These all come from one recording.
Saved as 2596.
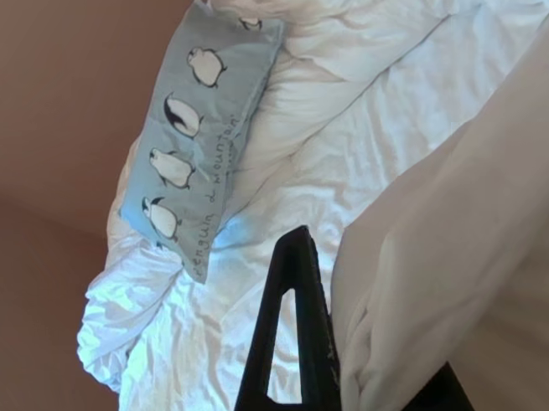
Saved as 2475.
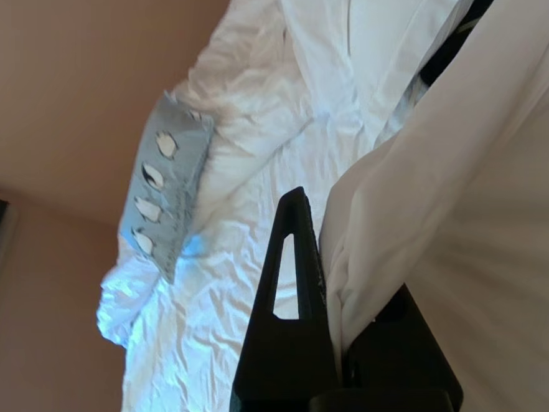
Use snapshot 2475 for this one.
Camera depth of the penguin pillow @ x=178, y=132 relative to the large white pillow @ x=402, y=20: farther.
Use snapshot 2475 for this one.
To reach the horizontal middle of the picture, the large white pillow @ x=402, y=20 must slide left.
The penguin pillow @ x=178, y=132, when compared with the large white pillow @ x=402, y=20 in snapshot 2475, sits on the left.
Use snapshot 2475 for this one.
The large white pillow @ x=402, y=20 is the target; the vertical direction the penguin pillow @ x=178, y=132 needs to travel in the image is up.
